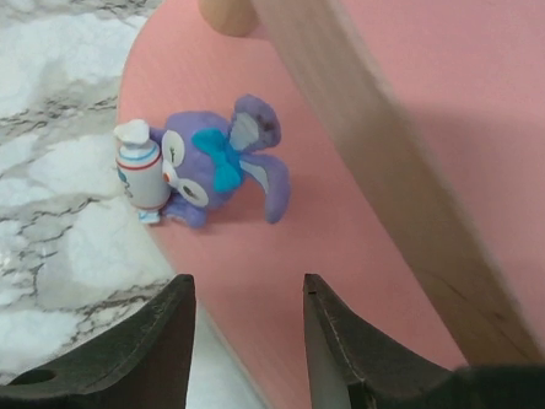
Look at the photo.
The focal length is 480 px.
So how far is the purple bunny toy at (201, 170) from the shelf at (253, 256)?

6.6 centimetres

I'd like to know how much farther the purple bunny toy at (201, 170) is than the point at (529, 216) from where the camera is.

10.8 centimetres

How far off is the shelf at (253, 256) from whoever took this picture?

21.7 centimetres

Estimate the camera's range to the point at (281, 295).

21.8 centimetres

Report the depth value at the point at (295, 103).

23.5 centimetres

I need the actual distance from the point at (37, 257) to the point at (295, 103), not the on-screen one.

13.8 centimetres

Not the pixel distance, the real one: how far is the point at (529, 216) from the point at (104, 140)?

21.0 centimetres

In this image, is the point at (166, 354) over 5.9 centimetres away from the camera? True or false?

true

